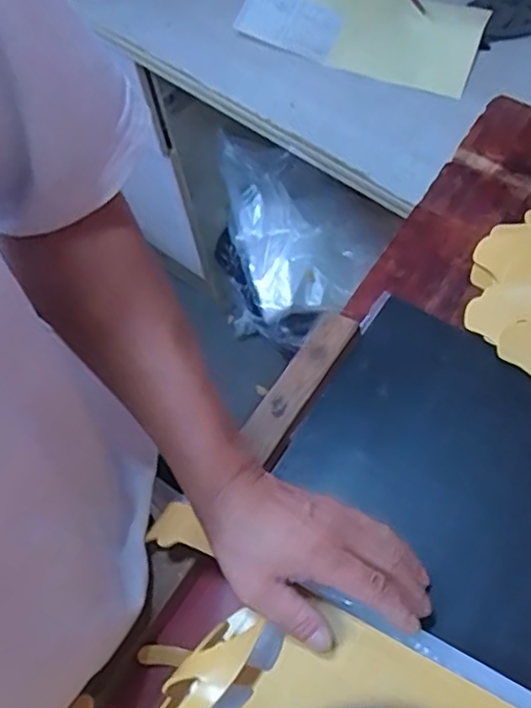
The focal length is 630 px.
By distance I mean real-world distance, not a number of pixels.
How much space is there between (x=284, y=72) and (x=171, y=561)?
816 millimetres

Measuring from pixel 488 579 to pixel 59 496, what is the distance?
31.9 cm

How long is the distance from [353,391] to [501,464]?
0.144m

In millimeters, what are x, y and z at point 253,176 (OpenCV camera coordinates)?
(-9, -335, 1316)

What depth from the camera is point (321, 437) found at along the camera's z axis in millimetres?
534

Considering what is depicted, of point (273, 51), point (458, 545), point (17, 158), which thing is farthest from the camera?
point (273, 51)

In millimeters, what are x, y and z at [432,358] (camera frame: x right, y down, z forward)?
(157, 6, 569)

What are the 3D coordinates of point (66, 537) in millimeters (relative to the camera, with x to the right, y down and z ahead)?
(-108, 106, 366)

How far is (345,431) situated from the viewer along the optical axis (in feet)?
1.763

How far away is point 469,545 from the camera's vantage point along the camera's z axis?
47.6 centimetres

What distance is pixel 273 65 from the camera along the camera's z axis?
1.047m

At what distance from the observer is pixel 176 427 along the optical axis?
16.47 inches

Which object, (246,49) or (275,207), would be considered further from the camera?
(275,207)

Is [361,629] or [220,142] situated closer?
[361,629]

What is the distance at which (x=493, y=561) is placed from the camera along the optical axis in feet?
1.525

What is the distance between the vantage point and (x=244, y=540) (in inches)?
15.91

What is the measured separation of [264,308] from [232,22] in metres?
0.492

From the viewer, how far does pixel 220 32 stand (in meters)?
1.088

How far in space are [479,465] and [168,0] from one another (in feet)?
3.136

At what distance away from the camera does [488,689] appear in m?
0.386

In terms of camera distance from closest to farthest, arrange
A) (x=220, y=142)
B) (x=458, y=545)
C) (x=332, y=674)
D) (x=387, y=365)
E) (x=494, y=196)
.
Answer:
(x=332, y=674) → (x=458, y=545) → (x=387, y=365) → (x=494, y=196) → (x=220, y=142)

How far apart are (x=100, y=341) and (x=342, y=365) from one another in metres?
0.231
